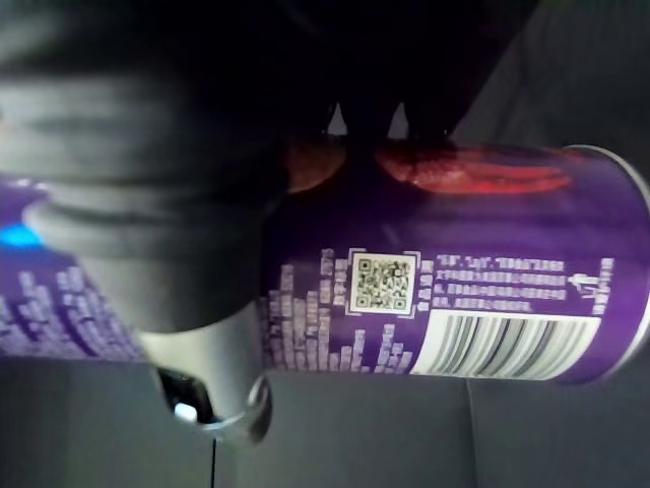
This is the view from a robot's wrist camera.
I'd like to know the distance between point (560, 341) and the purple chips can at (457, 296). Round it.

About 1 inch apart.

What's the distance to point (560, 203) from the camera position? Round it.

Its depth is about 3 inches.

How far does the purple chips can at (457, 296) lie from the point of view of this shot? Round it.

Approximately 3 inches.

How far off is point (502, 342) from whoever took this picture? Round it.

Roughly 3 inches.

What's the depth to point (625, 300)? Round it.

Roughly 3 inches.

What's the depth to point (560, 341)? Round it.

Close to 3 inches.

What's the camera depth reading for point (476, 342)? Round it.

The depth is 3 inches.

